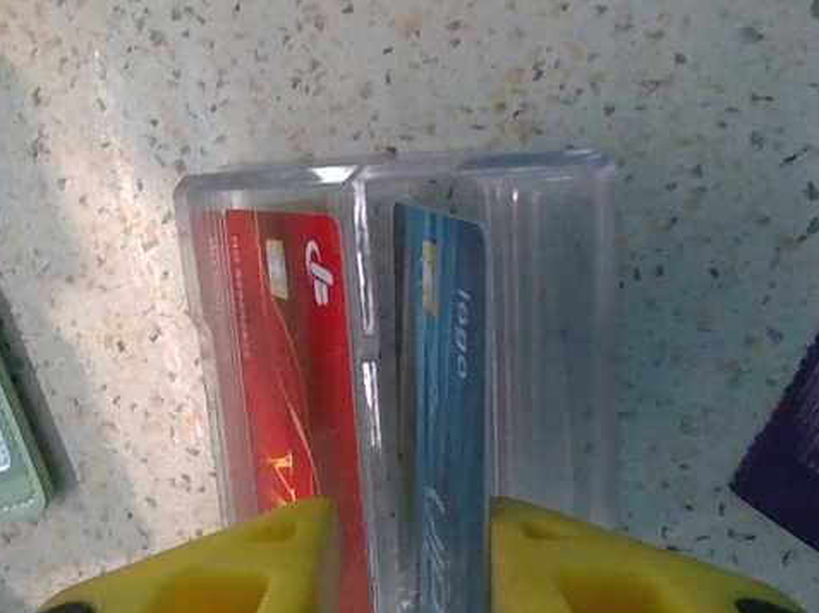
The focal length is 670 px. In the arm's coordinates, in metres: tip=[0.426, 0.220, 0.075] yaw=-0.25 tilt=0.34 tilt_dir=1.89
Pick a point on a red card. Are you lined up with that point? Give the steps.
Red card: at (289, 407)
Where the gripper would land: (413, 514)
Offset right in the image ≈ -0.027 m
Offset up in the image ≈ 0.005 m
Image right, in the arm's axes = (cos(yaw), sin(yaw)) = (cos(-0.25), sin(-0.25)) = (0.969, -0.247)
Image up, in the arm's axes = (-sin(yaw), cos(yaw)) = (0.247, 0.969)
Move = offset right · image right + offset up · image up = -0.027 · (0.969, -0.247) + 0.005 · (0.247, 0.969) = (-0.025, 0.012) m
Goal = tip + move = (0.426, 0.220) + (-0.025, 0.012) = (0.401, 0.232) m
Length of the move = √((-0.025)² + 0.012²) = 0.028 m
Lined up (within 0.02 m)? 0.028 ≥ 0.02, so no
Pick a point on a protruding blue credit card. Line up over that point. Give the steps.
Protruding blue credit card: at (450, 584)
Where the gripper would land: (413, 514)
Offset right in the image ≈ 0.007 m
Offset up in the image ≈ -0.010 m
Image right, in the arm's axes = (cos(yaw), sin(yaw)) = (cos(-0.25), sin(-0.25)) = (0.969, -0.247)
Image up, in the arm's axes = (-sin(yaw), cos(yaw)) = (0.247, 0.969)
Move = offset right · image right + offset up · image up = 0.007 · (0.969, -0.247) + (-0.010) · (0.247, 0.969) = (0.004, -0.011) m
Goal = tip + move = (0.426, 0.220) + (0.004, -0.011) = (0.430, 0.209) m
Length of the move = √(0.004² + (-0.011)²) = 0.012 m
Lined up before moving (within 0.02 m)? 0.012 < 0.02, so yes
